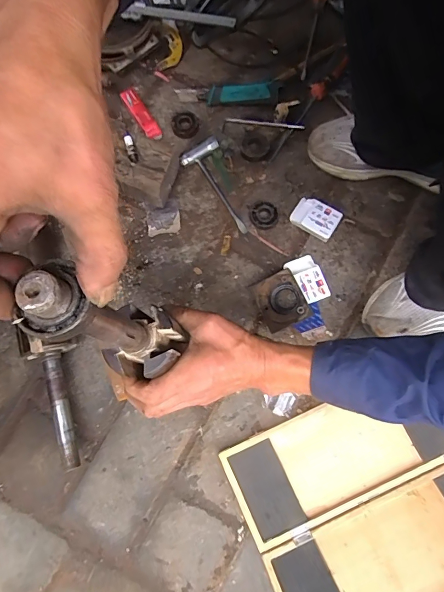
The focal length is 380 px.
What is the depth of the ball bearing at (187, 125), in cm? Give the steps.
Opposite edges: (171, 125), (199, 125)
Physical size across the line of sight ≈ 4.9 cm
Apparent size = 199 − 171 = 28 px
Distance from the camera = focal length × physical size / apparent size = 380 × 4.9 / 28 = 66.5 cm
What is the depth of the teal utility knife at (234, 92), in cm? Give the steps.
Opposite edges: (178, 96), (278, 92)
Physical size across the line of sight ≈ 17.7 cm
Apparent size = √((278 − 178)² + (96 − 92)²) = 100 px
Distance from the camera = focal length × physical size / apparent size = 380 × 17.7 / 100 = 67.3 cm
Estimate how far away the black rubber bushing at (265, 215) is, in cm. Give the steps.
Opposite edges: (249, 215), (278, 215)
Physical size across the line of sight ≈ 4.8 cm
Apparent size = 278 − 249 = 29 px
Distance from the camera = focal length × physical size / apparent size = 380 × 4.8 / 29 = 62.9 cm
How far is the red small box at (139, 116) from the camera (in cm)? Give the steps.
Opposite edges: (124, 90), (158, 140)
Physical size across the line of sight ≈ 10.5 cm
Apparent size = √((158 − 124)² + (140 − 90)²) = 60 px
Distance from the camera = focal length × physical size / apparent size = 380 × 10.5 / 60 = 66.5 cm
